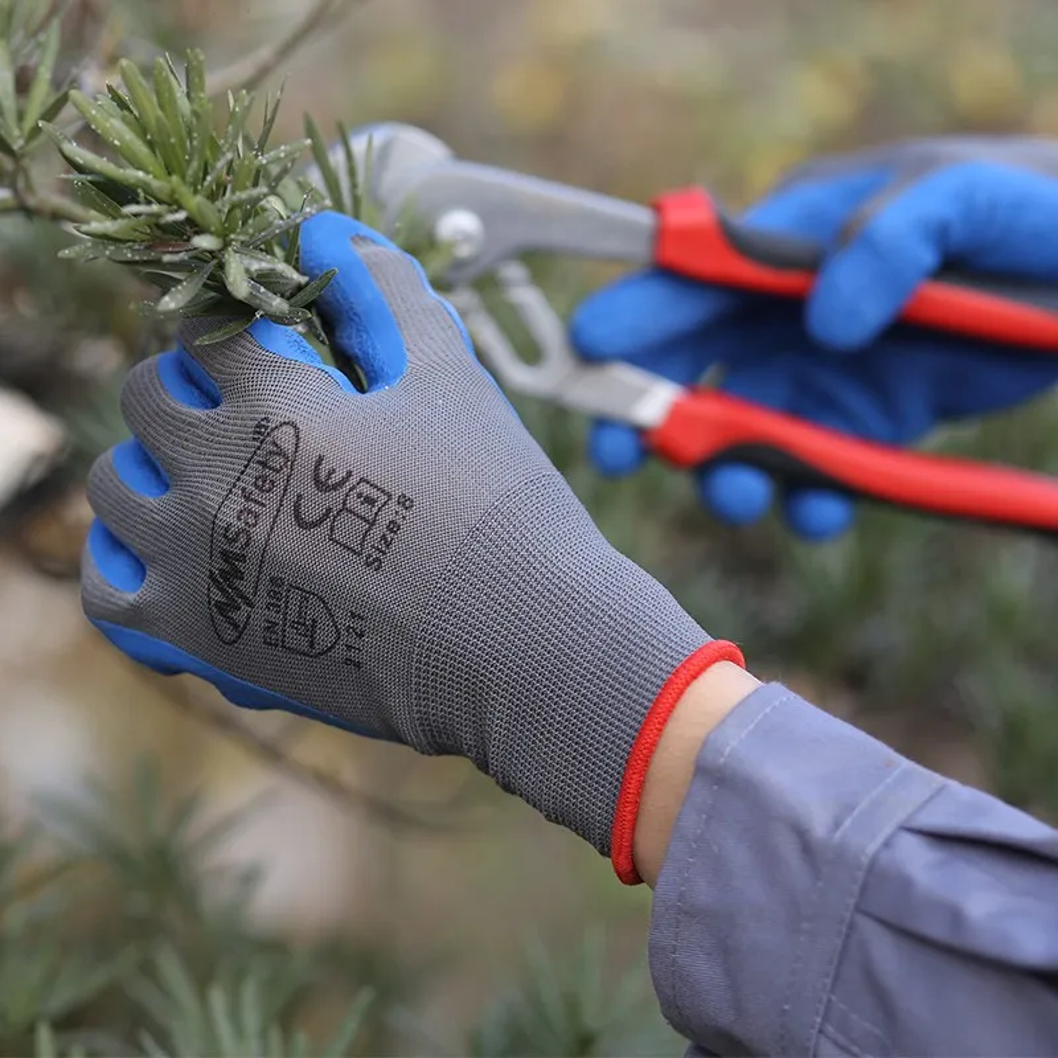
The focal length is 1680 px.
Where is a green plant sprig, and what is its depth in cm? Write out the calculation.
Location: (195, 199)
Endpoints: (76, 90), (319, 339)
Size in pixels = √((319 − 76)² + (339 − 90)²) = 348 px
Real size ≈ 8.9 cm
Distance from the camera = focal length × real size / size in pixels = 1680 × 8.9 / 348 = 43.0 cm
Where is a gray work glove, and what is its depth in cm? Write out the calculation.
Location: (380, 546)
Endpoints: (136, 372), (655, 737)
Size in pixels = √((655 − 136)² + (737 − 372)²) = 634 px
Real size ≈ 17.6 cm
Distance from the camera = focal length × real size / size in pixels = 1680 × 17.6 / 634 = 46.6 cm
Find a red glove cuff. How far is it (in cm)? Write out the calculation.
Location: (650, 747)
Endpoints: (610, 858), (710, 642)
Size in pixels = √((710 − 610)² + (858 − 642)²) = 238 px
Real size ≈ 6.4 cm
Distance from the camera = focal length × real size / size in pixels = 1680 × 6.4 / 238 = 45.2 cm
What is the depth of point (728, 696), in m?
0.448
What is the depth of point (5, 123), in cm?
47.7
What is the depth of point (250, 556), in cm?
46.6
